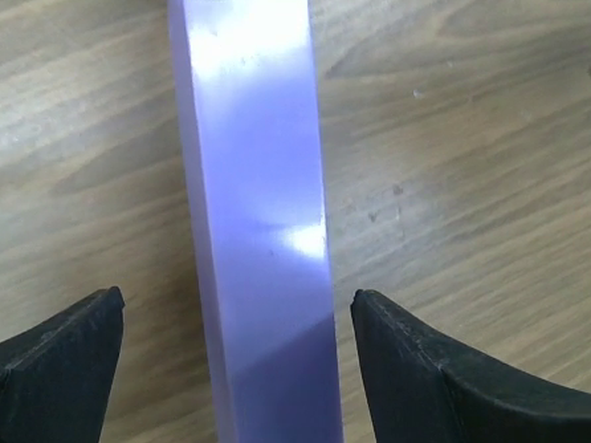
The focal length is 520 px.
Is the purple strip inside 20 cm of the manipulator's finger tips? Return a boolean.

true

